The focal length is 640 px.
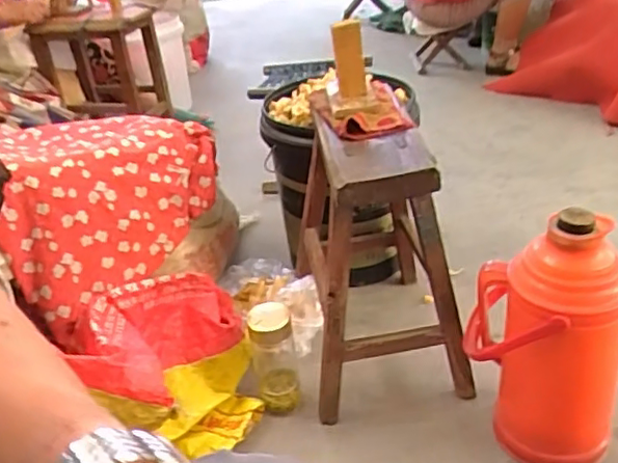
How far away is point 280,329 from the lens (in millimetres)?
971

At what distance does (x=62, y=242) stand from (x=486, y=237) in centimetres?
93.0

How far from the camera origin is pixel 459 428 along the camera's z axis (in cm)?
100.2

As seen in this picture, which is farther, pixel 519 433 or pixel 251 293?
pixel 251 293

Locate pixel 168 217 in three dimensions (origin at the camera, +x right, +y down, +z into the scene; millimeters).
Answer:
(-257, -26, 1166)

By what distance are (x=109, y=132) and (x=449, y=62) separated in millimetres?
1767

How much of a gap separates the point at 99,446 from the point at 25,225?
0.947 meters

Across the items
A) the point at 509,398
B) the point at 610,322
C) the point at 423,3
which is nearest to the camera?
the point at 610,322

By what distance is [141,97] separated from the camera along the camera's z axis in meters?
2.061

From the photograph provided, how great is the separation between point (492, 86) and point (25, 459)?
242.3 centimetres

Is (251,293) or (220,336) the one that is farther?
(251,293)

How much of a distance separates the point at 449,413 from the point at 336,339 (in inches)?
9.09

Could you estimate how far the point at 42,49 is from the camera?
2.021 metres

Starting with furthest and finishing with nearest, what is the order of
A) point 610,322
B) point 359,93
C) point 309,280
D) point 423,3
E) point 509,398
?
1. point 423,3
2. point 309,280
3. point 359,93
4. point 509,398
5. point 610,322

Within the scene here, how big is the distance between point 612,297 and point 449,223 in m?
0.688

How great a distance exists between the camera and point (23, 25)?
201.8 centimetres

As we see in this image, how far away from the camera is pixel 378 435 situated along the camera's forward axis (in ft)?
3.303

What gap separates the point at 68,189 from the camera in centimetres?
109.5

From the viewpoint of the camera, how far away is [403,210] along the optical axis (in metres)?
1.211

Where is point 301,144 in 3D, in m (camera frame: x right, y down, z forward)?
(-0.013, -0.159, 1.166)

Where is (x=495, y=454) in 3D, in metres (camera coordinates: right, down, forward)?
(0.278, 0.332, 0.953)

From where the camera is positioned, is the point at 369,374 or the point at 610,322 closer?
the point at 610,322

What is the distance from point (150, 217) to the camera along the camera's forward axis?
45.35 inches
